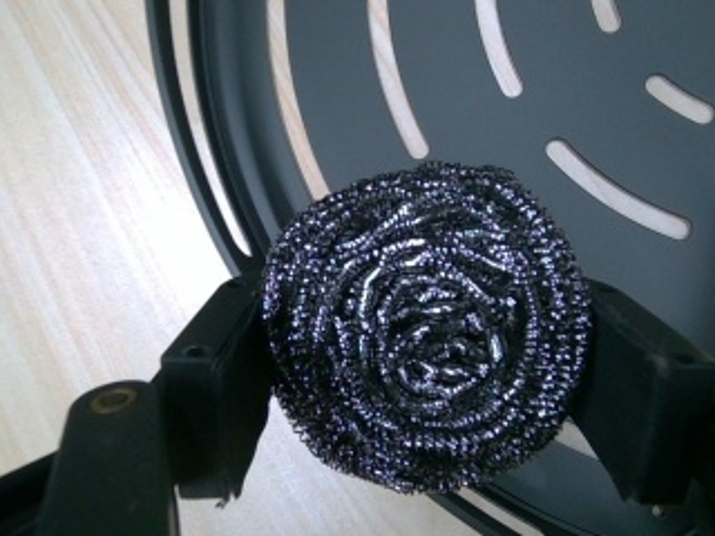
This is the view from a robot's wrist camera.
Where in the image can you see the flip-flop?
I don't see the flip-flop anywhere in the frame.
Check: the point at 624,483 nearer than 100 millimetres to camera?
Yes
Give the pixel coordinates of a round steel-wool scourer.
425,329
